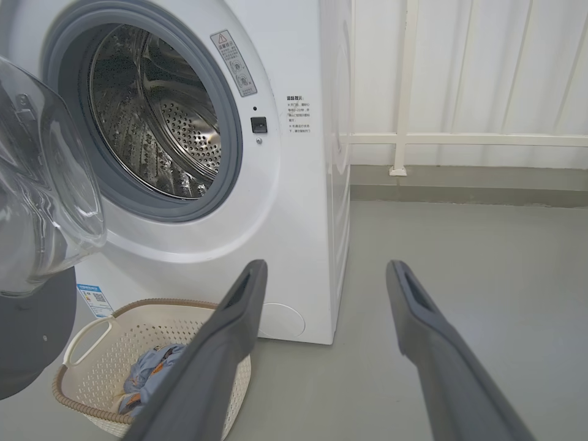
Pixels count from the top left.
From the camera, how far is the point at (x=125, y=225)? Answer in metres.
Depth: 0.573 m.

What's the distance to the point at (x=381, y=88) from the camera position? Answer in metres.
I'd say 1.059 m.

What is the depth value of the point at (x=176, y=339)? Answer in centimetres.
Its depth is about 62.0 cm.

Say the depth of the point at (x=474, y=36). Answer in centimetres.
Maybe 91.4 cm.

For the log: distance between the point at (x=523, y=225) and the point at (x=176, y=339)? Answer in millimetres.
It comes to 1034 mm.

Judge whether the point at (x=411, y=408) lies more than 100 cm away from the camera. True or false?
False

